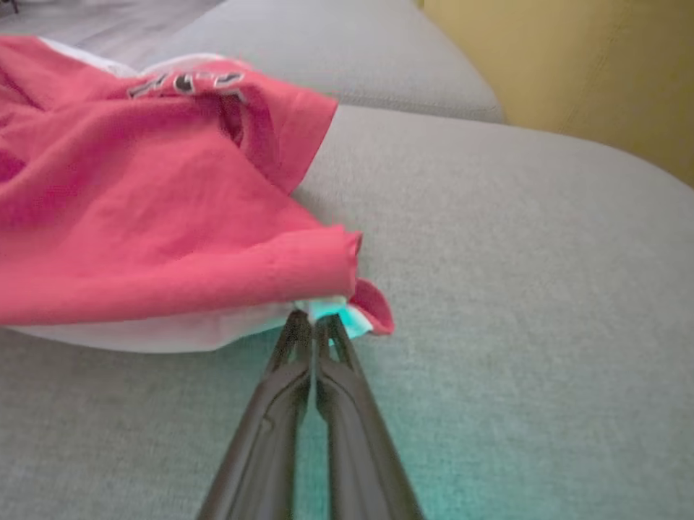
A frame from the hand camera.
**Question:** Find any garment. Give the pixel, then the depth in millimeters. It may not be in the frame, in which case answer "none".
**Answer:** 84,201, 133 millimeters

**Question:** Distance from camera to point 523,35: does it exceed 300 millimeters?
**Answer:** yes

